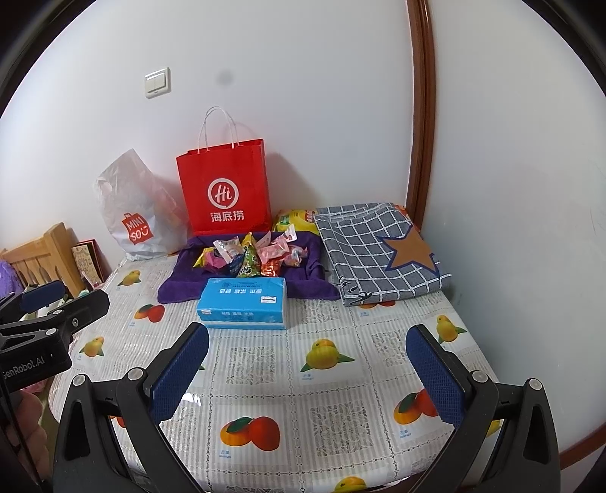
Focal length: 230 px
The folded grey checked cloth vs the purple towel, which is nearer the lens? -> purple towel
Now determine: the blue tissue pack or the red paper bag near column 224, row 186, which is farther from the camera? -> red paper bag
The blue tissue pack — how wide is it in reality, in centimeters? Just the number. -> 9
The purple towel near column 174, row 281 from the red paper bag near column 224, row 186, distance, in centimeters? Just the number. -> 26
Which object has the greater depth, the white Miniso plastic bag near column 133, row 212 or the fruit-print tablecloth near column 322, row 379? -> white Miniso plastic bag
